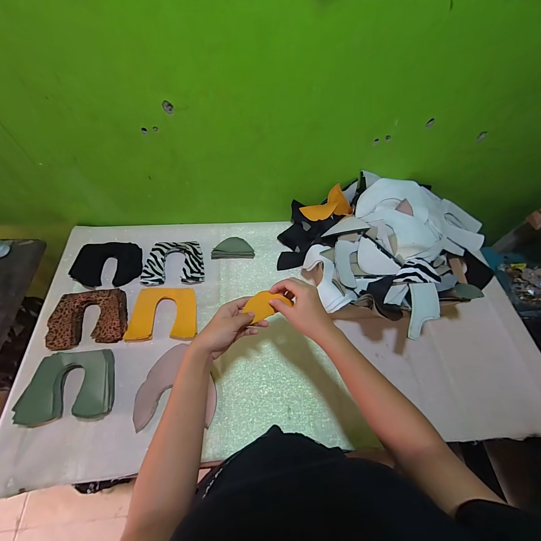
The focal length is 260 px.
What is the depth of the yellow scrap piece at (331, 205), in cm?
71.8
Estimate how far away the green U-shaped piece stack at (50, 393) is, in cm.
52.1
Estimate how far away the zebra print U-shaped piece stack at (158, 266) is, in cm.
69.0
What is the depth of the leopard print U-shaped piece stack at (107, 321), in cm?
60.6
